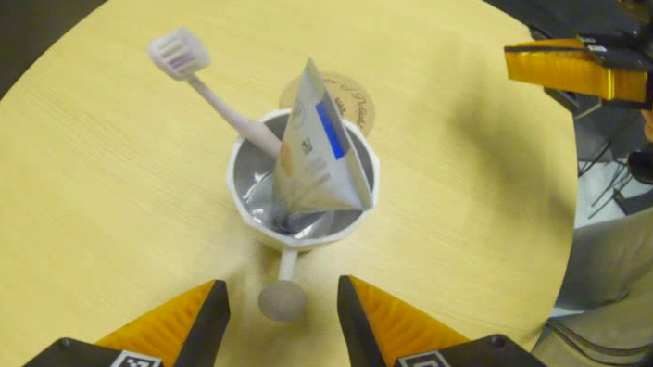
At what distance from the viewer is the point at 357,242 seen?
219 mm

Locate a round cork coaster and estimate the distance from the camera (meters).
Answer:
[346,94], 0.258 meters

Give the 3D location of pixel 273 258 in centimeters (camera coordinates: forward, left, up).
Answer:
(20.6, 3.7, -6.2)

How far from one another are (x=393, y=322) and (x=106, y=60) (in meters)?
0.384

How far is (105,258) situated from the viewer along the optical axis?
0.181 m

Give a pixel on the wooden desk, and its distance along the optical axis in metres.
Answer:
[62,194], 0.191 metres

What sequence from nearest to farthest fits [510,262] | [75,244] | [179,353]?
[179,353]
[75,244]
[510,262]

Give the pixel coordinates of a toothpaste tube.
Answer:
[318,148]

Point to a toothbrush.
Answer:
(210, 92)

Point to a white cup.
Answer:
(304, 218)

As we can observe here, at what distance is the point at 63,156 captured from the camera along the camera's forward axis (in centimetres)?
20.2

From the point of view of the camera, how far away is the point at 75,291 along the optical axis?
16.4 centimetres

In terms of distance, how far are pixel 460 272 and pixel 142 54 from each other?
0.404m

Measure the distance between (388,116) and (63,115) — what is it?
0.338 m

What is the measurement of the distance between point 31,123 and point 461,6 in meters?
0.639

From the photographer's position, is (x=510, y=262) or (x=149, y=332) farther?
(x=510, y=262)

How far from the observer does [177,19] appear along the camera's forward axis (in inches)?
10.88

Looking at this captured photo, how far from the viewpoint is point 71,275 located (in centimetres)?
16.8

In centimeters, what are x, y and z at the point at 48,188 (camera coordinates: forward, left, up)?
(18.9, 26.0, -1.2)

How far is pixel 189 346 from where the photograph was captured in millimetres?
83

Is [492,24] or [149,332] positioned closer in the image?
[149,332]

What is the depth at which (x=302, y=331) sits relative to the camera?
0.192m
